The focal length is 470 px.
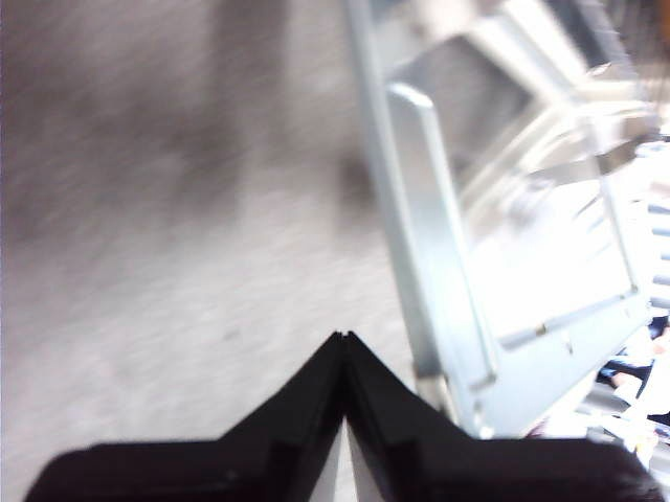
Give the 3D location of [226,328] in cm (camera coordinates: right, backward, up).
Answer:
(-4.6, -18.9, -3.1)

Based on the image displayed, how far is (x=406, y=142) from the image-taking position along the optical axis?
8.65 inches

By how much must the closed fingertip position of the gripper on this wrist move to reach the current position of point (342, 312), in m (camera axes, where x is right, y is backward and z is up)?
(-0.001, -0.120, -0.001)

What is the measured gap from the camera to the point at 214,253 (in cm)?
17.8

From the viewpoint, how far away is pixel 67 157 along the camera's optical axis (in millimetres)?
135

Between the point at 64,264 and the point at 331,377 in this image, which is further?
the point at 64,264

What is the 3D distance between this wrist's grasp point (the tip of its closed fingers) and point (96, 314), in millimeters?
83

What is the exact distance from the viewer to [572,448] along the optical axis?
2.18 inches

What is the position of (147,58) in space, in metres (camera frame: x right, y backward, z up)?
(-0.060, -0.147, 0.060)

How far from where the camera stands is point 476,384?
0.20 m

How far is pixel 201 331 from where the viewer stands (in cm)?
18.0

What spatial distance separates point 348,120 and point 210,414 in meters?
0.14

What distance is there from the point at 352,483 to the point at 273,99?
0.703 ft

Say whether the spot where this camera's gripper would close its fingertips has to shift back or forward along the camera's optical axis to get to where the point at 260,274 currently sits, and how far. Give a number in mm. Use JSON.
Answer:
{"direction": "forward", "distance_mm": 74}

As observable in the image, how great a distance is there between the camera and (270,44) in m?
0.18

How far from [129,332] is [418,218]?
0.12 metres

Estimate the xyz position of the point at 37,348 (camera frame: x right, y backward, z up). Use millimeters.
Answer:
(-88, -138, -28)

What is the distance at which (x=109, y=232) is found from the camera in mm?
148

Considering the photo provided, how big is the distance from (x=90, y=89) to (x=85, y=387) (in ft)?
0.30

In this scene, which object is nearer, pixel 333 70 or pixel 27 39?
pixel 27 39

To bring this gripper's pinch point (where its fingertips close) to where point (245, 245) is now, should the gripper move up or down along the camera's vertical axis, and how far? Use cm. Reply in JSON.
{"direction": "up", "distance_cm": 3.2}

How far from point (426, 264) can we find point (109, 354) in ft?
0.40

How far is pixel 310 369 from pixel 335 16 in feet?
0.53

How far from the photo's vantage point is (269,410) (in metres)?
0.09

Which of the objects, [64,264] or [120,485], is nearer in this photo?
[120,485]

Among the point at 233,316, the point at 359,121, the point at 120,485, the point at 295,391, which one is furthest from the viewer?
the point at 359,121

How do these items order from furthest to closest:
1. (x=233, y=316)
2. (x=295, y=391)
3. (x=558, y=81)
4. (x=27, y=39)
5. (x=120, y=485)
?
(x=558, y=81) → (x=233, y=316) → (x=27, y=39) → (x=295, y=391) → (x=120, y=485)
